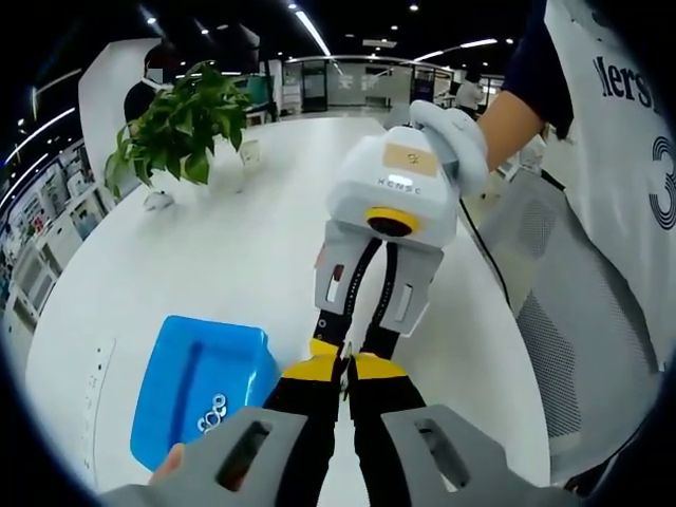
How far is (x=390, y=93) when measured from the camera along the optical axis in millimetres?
4794

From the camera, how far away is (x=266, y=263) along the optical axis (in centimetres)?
30.7

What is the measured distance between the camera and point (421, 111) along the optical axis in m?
0.100

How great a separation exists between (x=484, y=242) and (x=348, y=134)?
81.3 centimetres

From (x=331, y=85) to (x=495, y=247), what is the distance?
6.502 metres

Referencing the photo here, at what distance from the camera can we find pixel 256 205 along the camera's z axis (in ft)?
1.419

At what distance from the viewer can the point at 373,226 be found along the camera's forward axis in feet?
0.367

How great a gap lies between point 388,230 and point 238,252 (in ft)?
0.932

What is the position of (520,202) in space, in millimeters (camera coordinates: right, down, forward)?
(279, -81, 257)

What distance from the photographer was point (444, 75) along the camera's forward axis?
391.6cm

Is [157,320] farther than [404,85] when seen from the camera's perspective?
No

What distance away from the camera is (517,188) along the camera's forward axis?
0.261 m

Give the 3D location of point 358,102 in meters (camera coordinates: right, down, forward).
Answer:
(0.477, -4.199, 5.145)

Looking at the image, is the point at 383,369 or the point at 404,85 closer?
the point at 383,369

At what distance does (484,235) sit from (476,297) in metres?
0.131

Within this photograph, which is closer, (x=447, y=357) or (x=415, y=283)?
(x=415, y=283)

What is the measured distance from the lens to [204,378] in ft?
0.572
